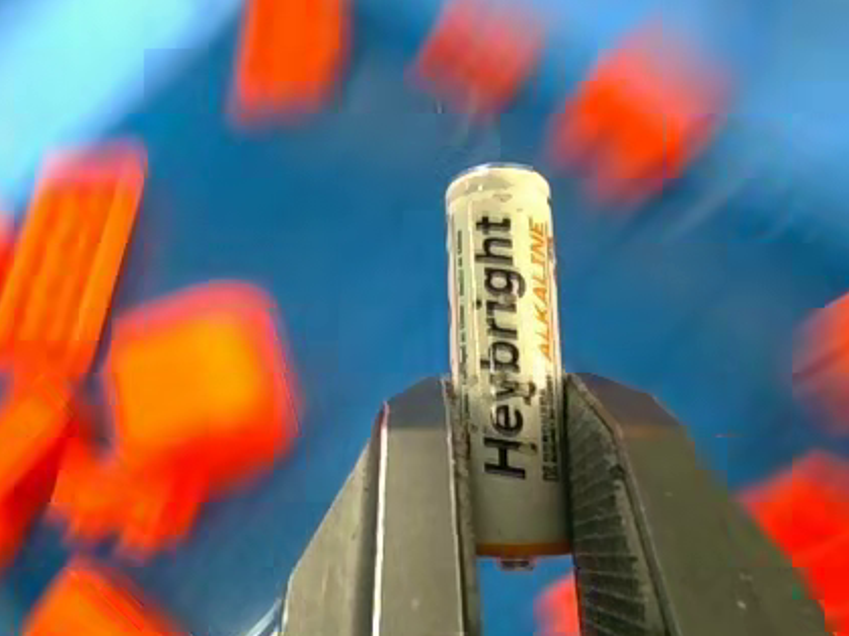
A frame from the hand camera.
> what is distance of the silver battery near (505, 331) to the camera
about 9.7 centimeters
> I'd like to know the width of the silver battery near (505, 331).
about 1.3 centimeters
